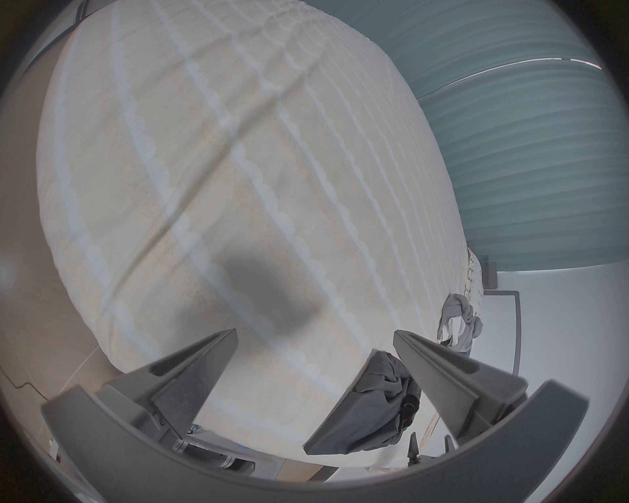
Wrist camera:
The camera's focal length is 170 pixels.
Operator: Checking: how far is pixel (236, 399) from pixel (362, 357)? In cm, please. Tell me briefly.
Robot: Roughly 17.7cm in a straight line.
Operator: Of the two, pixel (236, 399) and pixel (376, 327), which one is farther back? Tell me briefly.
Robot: Pixel (376, 327) is more distant.
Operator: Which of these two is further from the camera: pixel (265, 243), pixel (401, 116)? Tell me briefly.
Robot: My answer is pixel (401, 116).
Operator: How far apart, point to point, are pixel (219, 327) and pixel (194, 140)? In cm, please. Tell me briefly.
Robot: The distance is about 15.7cm.
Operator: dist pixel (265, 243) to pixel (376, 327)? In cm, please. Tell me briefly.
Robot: It comes to 20.9cm.
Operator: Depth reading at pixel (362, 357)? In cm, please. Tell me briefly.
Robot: Looks like 21.9cm.
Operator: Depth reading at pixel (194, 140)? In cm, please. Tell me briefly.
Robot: That's 10.9cm.
